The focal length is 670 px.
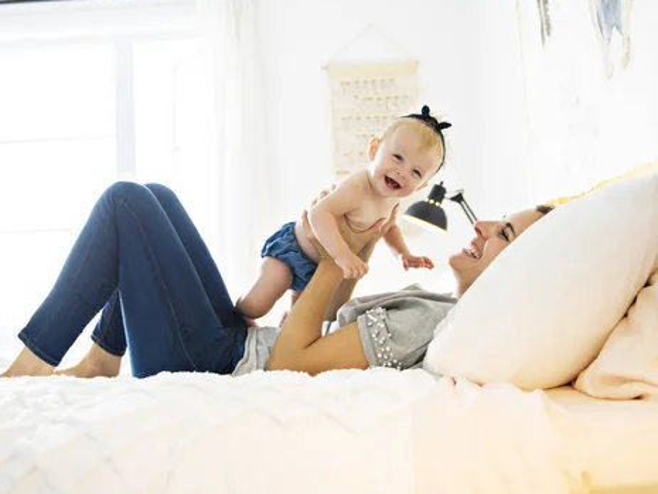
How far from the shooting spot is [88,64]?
13.2 feet

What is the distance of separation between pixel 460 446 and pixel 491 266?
0.39m

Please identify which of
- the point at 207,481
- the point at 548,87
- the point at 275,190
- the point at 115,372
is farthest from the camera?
the point at 275,190

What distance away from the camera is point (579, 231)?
40.8 inches

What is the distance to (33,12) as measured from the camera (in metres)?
3.86

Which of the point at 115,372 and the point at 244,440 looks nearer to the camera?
the point at 244,440

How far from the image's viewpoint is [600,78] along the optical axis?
200 cm

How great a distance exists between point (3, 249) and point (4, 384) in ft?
10.5

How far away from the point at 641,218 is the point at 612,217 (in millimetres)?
41

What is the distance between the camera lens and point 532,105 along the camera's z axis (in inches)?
106

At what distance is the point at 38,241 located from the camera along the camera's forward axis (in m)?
3.94

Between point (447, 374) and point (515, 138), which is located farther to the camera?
point (515, 138)

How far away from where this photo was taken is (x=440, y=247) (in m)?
3.62

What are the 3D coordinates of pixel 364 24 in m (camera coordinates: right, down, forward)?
(0.20, -1.24, 3.76)

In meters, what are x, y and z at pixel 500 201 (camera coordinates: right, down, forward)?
(0.84, -0.22, 3.29)

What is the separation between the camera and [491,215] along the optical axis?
3471mm

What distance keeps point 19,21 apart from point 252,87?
1465 mm

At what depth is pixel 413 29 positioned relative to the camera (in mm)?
3761

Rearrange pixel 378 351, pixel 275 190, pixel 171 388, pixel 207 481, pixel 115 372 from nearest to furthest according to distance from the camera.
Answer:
pixel 207 481, pixel 171 388, pixel 378 351, pixel 115 372, pixel 275 190

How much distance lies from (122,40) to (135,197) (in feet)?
9.44

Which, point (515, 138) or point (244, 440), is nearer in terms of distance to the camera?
point (244, 440)

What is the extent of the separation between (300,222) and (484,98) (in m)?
2.02

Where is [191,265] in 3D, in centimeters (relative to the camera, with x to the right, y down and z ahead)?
(-30, 4, 146)
